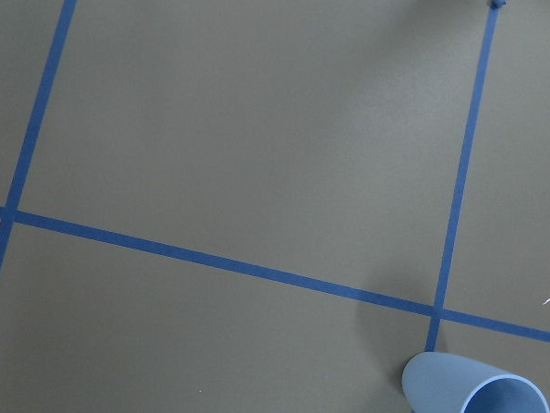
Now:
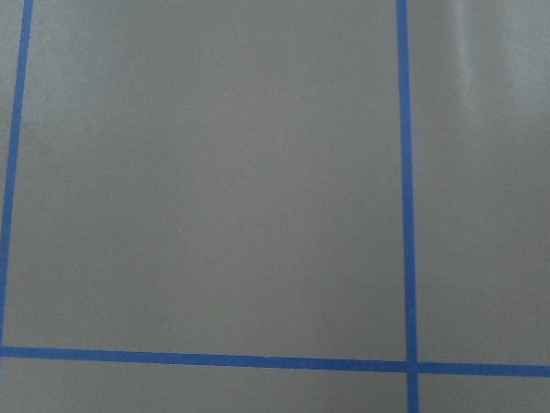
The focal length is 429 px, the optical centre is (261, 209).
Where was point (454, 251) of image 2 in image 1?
[92, 108]
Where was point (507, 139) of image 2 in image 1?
[181, 12]
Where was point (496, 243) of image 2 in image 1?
[137, 111]
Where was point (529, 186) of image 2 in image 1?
[188, 64]
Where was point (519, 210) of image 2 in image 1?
[171, 84]
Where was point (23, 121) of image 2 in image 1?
out of view
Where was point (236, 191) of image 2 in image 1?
out of view
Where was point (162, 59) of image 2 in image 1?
out of view
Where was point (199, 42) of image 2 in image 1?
out of view
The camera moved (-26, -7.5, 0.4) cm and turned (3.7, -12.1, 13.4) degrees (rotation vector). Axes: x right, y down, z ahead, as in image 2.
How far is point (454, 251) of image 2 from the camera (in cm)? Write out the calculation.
Same point in image 1: (92, 108)
Lens distortion: small
With the camera's turn undone = (92, 108) rotated by (-3.7, 12.1, -13.4) degrees = (176, 171)
Shift in x = 176 - 454 = -278 px
Pixels from centre = 176 - 261 = -85 px
Depth = (focal length * move right - pixels from centre * move ahead) / shift = (429 * (-26) - (-85) * 0.4) / (-278) = (-11154 - (-34)) / (-278) = -11120 / (-278) = 40.0 cm
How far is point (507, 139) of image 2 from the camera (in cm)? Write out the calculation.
Same point in image 1: (181, 12)
Lens distortion: small
With the camera's turn undone = (181, 12) rotated by (-3.7, 12.1, -13.4) degrees = (235, 61)
Shift in x = 235 - 507 = -272 px
Pixels from centre = 235 - 261 = -26 px
Depth = (focal length * move right - pixels from centre * move ahead) / shift = (429 * (-26) - (-26) * 0.4) / (-272) = (-11154 - (-10.4)) / (-272) = -11143.6 / (-272) = 41.0 cm
